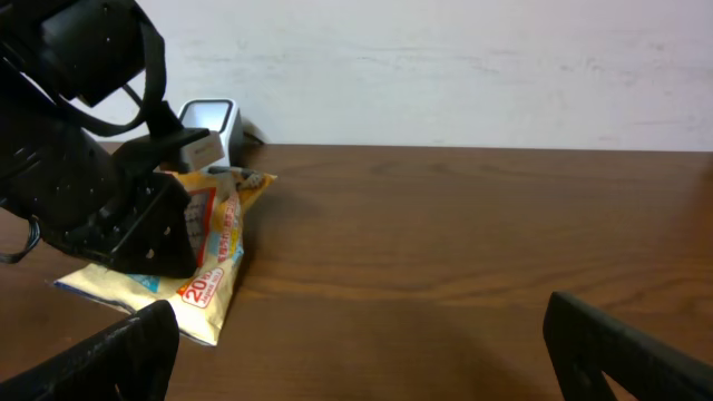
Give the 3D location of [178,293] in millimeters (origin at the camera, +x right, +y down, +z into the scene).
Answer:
(-138, 75, 285)

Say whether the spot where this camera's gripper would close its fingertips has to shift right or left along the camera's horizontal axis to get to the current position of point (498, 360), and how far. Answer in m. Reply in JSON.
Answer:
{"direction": "right", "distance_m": 0.108}

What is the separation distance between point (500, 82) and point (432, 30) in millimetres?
132

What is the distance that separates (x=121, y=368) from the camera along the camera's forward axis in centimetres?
7.2

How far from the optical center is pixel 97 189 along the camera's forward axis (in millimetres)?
225

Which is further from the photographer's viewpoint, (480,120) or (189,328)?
(480,120)

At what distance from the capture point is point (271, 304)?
1.040 feet

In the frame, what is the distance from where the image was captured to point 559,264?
35.3 centimetres

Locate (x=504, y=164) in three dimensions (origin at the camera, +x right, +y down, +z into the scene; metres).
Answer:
(0.227, -0.052, 0.543)

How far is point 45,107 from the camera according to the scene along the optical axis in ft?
0.670

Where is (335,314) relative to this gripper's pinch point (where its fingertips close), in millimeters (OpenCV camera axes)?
(-15, 63, 211)

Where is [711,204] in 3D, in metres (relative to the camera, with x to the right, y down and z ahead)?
(0.442, 0.007, 0.443)

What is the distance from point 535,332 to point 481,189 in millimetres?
229

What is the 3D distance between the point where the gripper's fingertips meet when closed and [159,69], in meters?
0.216

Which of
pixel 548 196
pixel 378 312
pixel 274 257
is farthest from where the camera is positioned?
pixel 548 196

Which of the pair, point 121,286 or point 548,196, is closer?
point 121,286

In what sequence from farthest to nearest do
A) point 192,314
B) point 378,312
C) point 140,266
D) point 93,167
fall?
point 378,312 > point 192,314 > point 140,266 > point 93,167

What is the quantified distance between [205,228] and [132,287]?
7.7cm

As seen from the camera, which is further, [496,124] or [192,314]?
[496,124]

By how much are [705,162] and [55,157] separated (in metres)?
0.782

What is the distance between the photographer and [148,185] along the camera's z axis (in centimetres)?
25.3

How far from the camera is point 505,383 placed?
25.2 centimetres

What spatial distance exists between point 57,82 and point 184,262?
0.495 feet

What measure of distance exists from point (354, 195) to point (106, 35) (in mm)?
315

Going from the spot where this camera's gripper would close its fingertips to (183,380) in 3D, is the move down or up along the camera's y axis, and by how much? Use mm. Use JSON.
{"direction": "down", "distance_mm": 96}

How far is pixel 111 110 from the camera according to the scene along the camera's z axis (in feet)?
2.013

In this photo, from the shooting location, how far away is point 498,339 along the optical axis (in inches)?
11.12
